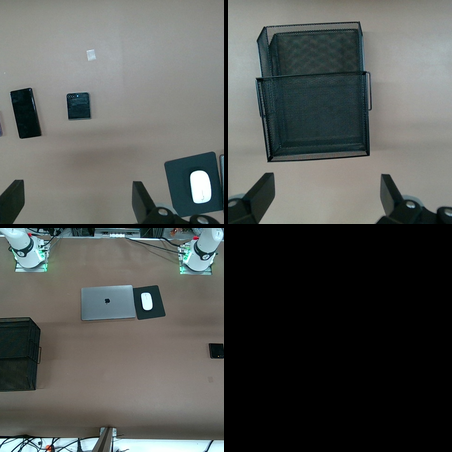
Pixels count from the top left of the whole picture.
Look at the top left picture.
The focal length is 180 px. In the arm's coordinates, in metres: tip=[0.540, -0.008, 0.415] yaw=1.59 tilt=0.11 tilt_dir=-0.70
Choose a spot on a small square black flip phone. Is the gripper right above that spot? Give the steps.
Small square black flip phone: at (78, 106)
Where the gripper would land: (97, 112)
Error right in the image ≈ -0.057 m
Error up in the image ≈ 0.019 m
Image right, in the arm's axes = (cos(yaw), sin(yaw)) = (cos(1.59), sin(1.59)) = (-0.019, 1.000)
Image up, in the arm's axes = (-sin(yaw), cos(yaw)) = (-1.000, -0.019)
Move = error right · image right + error up · image up = -0.057 · (-0.019, 1.000) + 0.019 · (-1.000, -0.019) = (-0.018, -0.057) m
Target = tip + move = (0.540, -0.008) + (-0.018, -0.057) = (0.522, -0.065) m
Distance to move = √((-0.018)² + (-0.057)²) = 0.060 m
Lined up (within 0.02 m)? 0.060 ≥ 0.02, so no
